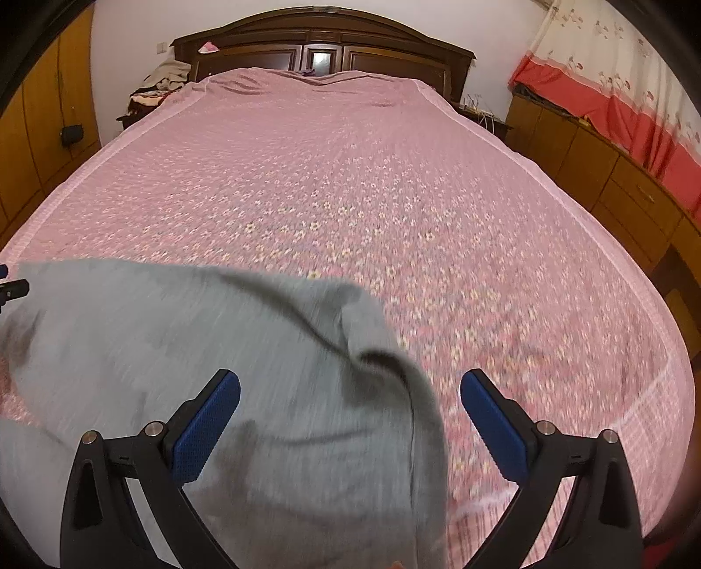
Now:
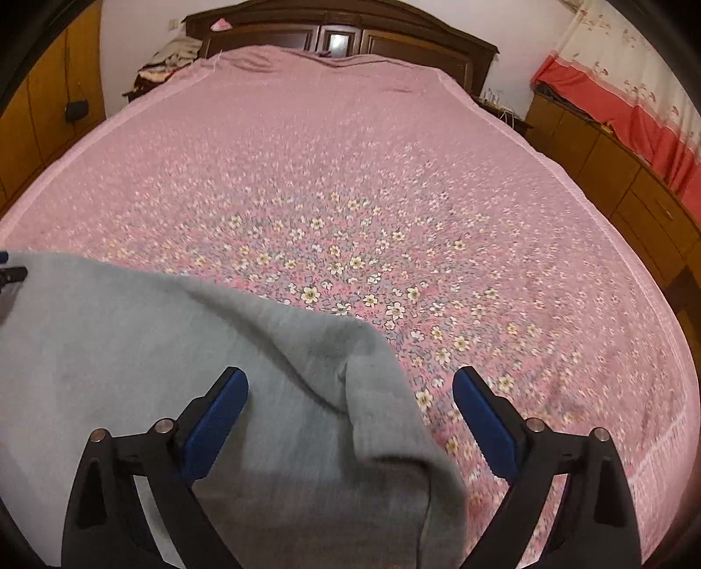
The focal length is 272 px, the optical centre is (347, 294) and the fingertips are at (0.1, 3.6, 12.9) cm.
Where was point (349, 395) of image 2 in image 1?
[346, 336]
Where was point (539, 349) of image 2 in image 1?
[498, 307]
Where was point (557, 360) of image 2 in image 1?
[515, 315]
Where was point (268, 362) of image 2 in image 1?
[285, 321]
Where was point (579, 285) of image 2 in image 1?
[540, 261]
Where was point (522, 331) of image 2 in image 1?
[482, 295]
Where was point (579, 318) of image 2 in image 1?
[538, 286]
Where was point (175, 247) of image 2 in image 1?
[203, 249]
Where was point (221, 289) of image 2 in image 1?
[248, 271]
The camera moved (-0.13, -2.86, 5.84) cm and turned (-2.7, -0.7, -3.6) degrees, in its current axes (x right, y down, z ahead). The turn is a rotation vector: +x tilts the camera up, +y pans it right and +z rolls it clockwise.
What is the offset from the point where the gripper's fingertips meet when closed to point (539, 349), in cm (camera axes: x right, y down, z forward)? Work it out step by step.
Same point in image 1: (498, 307)
Lens distortion: too large to triangulate
Estimated depth ≈ 16.1 cm
Right of the camera ≈ 14.2 cm
Down from the camera ≈ 4.0 cm
Offset = (right, down, depth) − fingertips = (14.2, 4.0, 16.1) − (0.1, 3.6, 12.9) = (14.1, 0.4, 3.2) cm
Would the fingertips close on that exact spot? no
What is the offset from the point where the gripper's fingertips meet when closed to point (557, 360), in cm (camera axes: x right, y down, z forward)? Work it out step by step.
Same point in image 1: (515, 315)
Lens distortion: too large to triangulate
Estimated depth ≈ 15.5 cm
Right of the camera ≈ 15.8 cm
Down from the camera ≈ 4.9 cm
Offset = (right, down, depth) − fingertips = (15.8, 4.9, 15.5) − (0.1, 3.6, 12.9) = (15.7, 1.3, 2.6) cm
Would the fingertips close on that exact spot? no
